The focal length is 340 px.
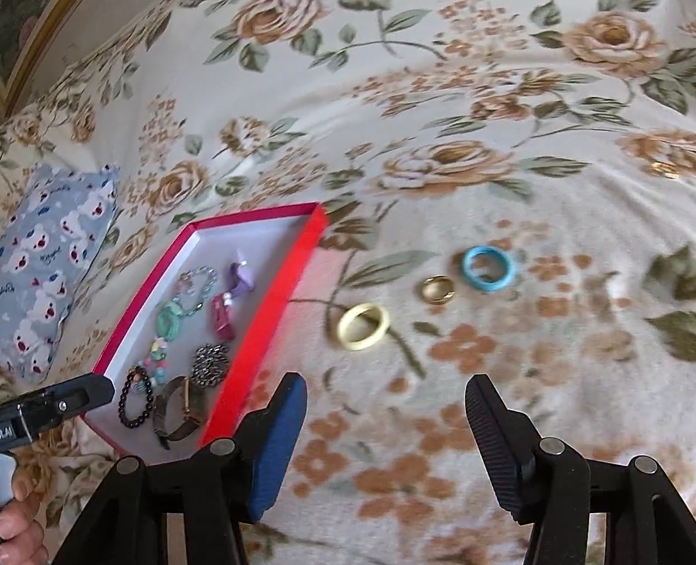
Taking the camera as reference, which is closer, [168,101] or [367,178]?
[367,178]

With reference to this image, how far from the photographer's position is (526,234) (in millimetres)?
234

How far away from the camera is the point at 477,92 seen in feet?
1.411

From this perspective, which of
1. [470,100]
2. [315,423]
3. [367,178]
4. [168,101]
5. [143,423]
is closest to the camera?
[315,423]

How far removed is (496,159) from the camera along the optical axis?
31.4 cm

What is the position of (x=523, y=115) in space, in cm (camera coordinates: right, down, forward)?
(22.2, -22.1, 36.5)

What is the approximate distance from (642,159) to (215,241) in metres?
0.505

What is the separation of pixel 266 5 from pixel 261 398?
2.060ft

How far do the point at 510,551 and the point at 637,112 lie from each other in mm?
501

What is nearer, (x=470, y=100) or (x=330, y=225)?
(x=330, y=225)

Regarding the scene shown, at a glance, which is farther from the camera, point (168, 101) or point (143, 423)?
point (168, 101)

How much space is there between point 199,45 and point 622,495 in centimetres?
76.6

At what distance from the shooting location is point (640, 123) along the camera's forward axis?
27.3 cm

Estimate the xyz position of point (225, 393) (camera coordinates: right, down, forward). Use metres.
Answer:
(-0.085, 0.075, 0.217)

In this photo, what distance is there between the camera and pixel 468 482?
135mm

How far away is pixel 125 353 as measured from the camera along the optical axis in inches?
13.15

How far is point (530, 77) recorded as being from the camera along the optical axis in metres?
0.405

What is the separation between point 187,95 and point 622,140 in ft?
2.355

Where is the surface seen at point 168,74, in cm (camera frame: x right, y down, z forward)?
(-37.7, -41.9, 53.5)

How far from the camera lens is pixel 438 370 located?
0.192 metres

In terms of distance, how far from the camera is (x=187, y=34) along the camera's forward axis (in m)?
0.488

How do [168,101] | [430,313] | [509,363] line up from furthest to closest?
[168,101] → [430,313] → [509,363]

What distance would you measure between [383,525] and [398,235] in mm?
228
